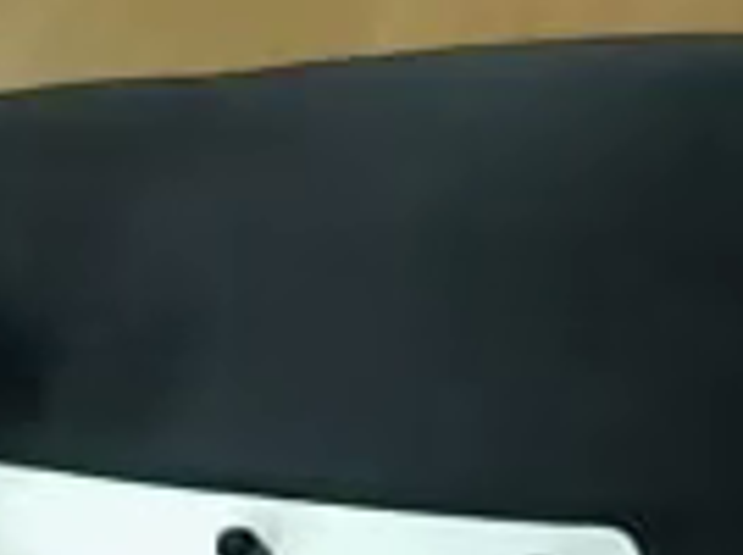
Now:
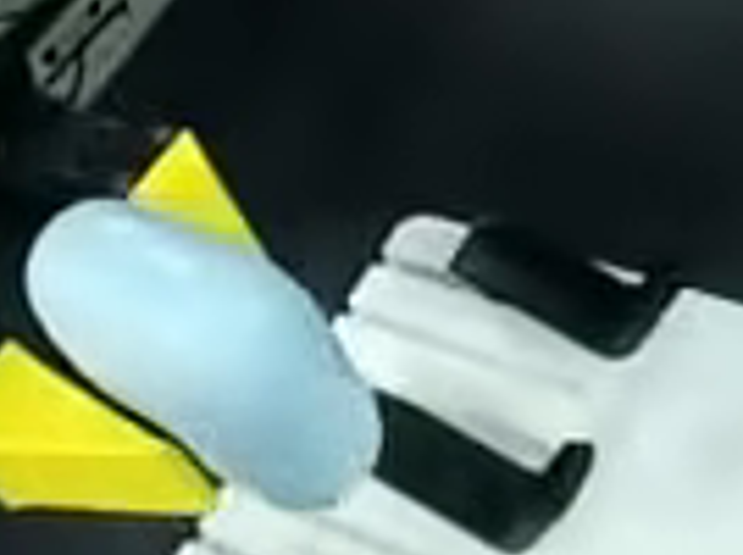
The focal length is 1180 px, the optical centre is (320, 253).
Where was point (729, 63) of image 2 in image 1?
[57, 251]
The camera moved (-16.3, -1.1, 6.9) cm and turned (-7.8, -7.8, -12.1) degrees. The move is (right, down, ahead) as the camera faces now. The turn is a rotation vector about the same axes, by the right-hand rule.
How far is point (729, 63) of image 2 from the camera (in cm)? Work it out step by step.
In image 1: (57, 251)
Lens distortion: too large to triangulate
Estimated depth ≈ 36.3 cm
